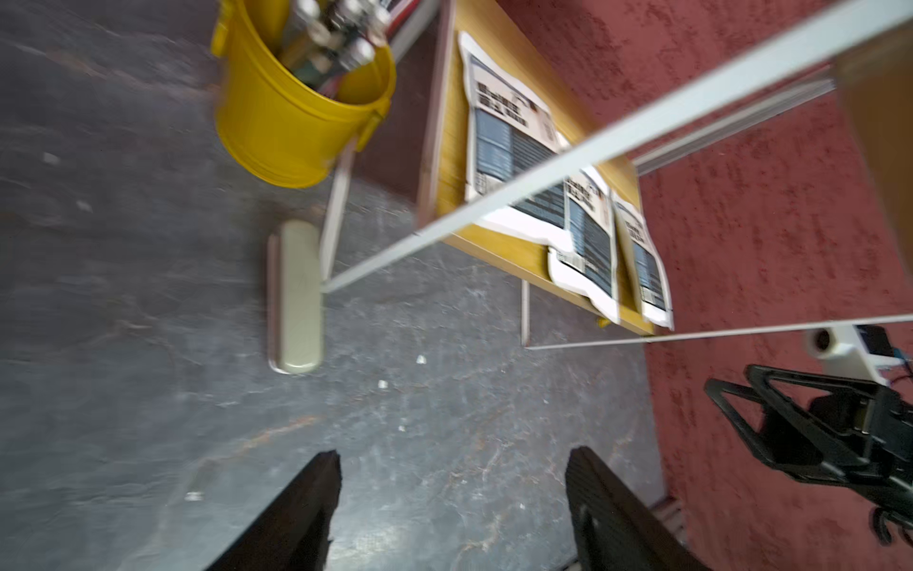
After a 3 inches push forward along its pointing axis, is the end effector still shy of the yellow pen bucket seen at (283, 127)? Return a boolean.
True
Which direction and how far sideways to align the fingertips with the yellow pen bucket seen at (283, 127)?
11.3 centimeters to the left.
